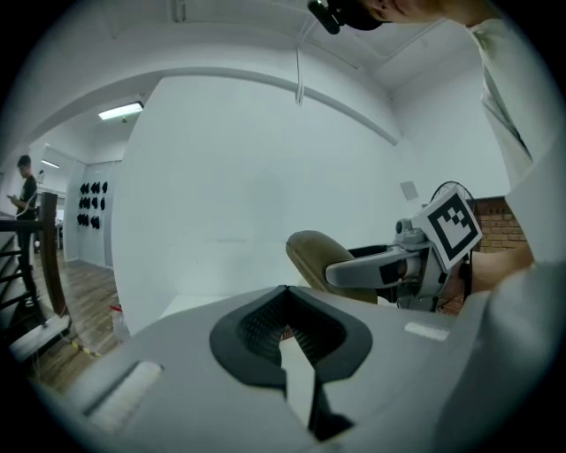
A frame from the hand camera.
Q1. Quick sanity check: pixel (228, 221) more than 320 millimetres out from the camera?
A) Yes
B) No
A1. A

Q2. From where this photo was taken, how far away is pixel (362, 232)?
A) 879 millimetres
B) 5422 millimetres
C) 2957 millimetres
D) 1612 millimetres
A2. A

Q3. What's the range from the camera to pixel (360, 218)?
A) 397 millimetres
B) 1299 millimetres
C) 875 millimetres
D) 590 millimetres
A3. C

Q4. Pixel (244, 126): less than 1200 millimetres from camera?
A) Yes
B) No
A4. A

